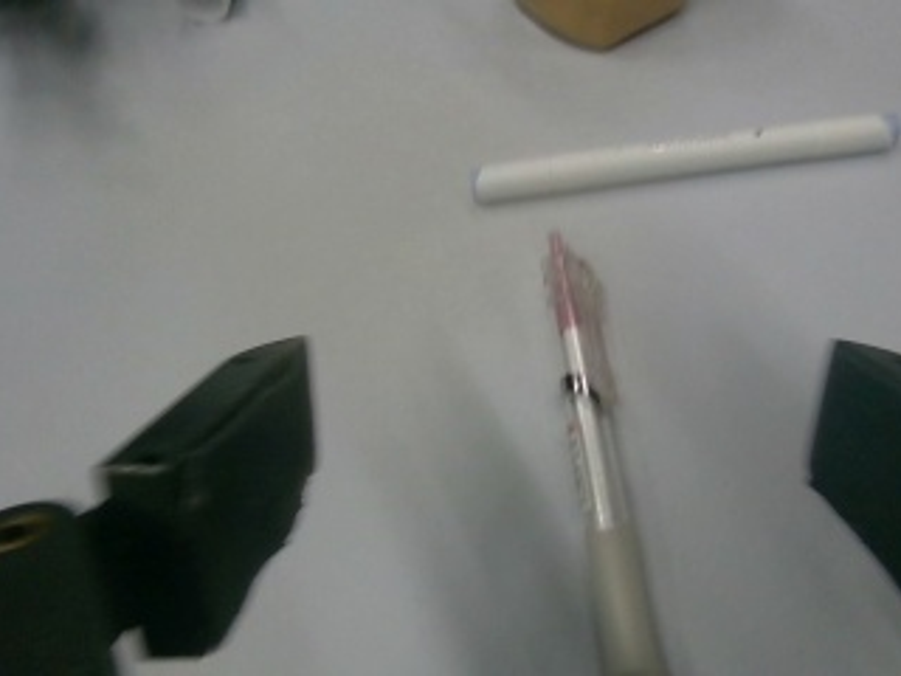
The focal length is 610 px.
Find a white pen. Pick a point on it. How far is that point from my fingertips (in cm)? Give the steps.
Where the fingertips would meet: pixel (548, 373), depth ~ 11.2 cm
White pen: pixel (685, 156), depth ~ 20.7 cm
Forward = object depth - fingertip depth = 20.7 - 11.2 = 9.5 cm
Right of the fingertips ~ 5.4 cm
Down from the fingertips ~ -6.8 cm
Total distance = sqrt(forward**2 + right**2 + down**2) = sqrt(9.5**2 + 5.4**2 + (-6.8)**2) = 12.9 cm
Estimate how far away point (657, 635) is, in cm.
14.3
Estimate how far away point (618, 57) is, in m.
0.252
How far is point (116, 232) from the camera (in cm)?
23.3
